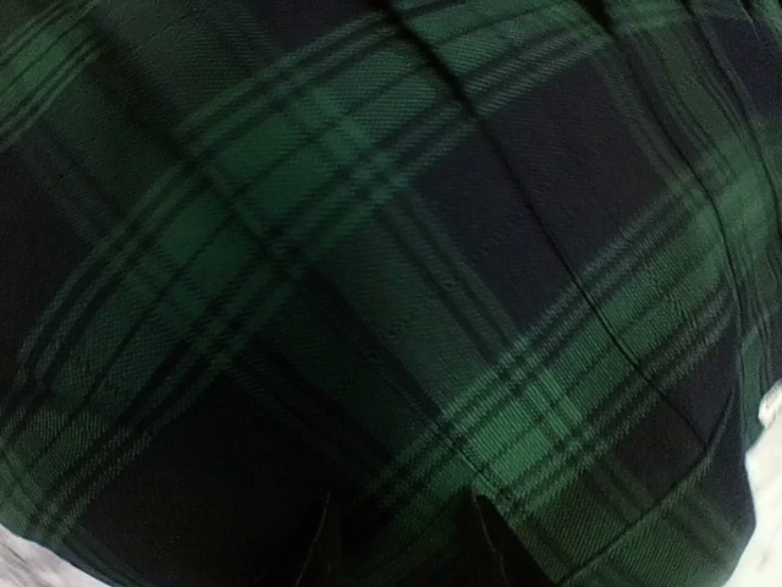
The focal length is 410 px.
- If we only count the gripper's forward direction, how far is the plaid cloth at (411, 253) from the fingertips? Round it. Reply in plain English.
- The forward offset of the plaid cloth from the gripper's fingertips along the tool axis is 0.03 m.
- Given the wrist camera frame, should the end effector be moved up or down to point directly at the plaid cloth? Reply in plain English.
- To line up on the plaid cloth, the camera view shows the gripper should go up.
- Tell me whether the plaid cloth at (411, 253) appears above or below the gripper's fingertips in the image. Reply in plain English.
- The plaid cloth at (411, 253) appears above the gripper's fingertips in the image.
